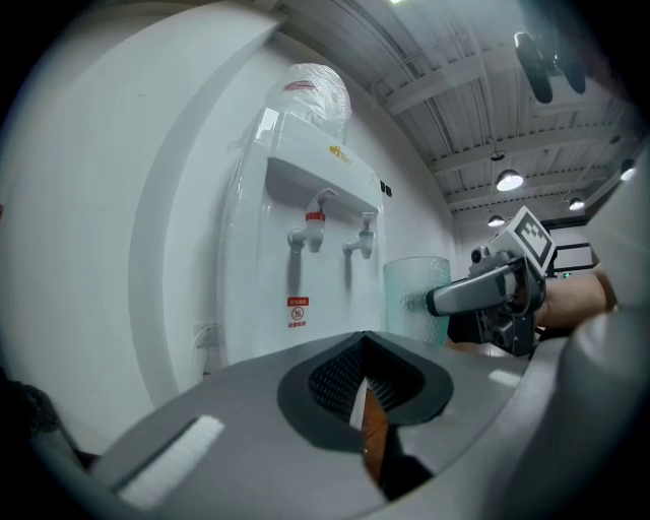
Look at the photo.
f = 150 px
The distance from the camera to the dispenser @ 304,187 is 22.5 cm.
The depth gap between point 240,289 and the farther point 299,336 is 6.8 cm.
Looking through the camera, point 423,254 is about 189.5 cm away.
